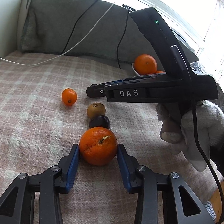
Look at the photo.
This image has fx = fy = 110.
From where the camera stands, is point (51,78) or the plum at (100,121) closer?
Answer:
The plum at (100,121), I think.
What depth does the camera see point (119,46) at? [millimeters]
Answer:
Depth: 302 mm.
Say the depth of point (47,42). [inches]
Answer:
Close to 10.0 in.
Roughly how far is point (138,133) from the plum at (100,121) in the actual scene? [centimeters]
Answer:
Straight line: 7.1 cm.
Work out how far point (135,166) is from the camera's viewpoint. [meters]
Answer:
It's about 0.081 m away.
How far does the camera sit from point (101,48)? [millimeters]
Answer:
305 mm, roughly.
